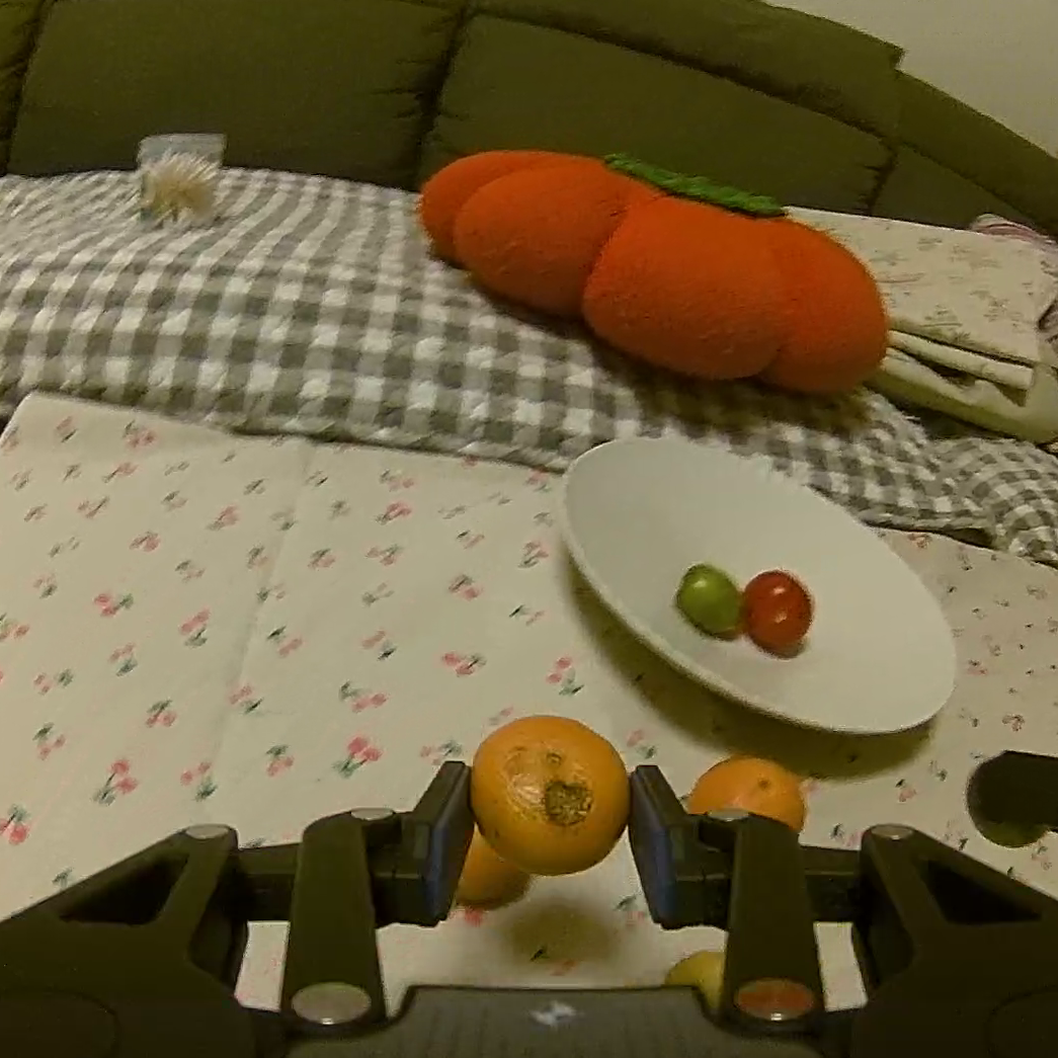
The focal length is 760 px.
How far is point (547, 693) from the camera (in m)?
0.296
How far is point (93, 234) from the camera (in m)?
0.443
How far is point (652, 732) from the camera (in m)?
0.292
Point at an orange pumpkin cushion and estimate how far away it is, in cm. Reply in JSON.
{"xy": [688, 286], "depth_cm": 40.3}
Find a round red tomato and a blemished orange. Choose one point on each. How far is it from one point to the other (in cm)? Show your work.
Round red tomato: at (778, 611), depth ≈ 33.4 cm
Blemished orange: at (548, 784), depth ≈ 13.8 cm
Offset in the image plane ≈ 10.8 cm
Depth offset = 33.4 - 13.8 = 19.6 cm
Total distance = √(offset in the image plane² + depth offset²) = √(10.8² + 19.6²) = 22.4 cm
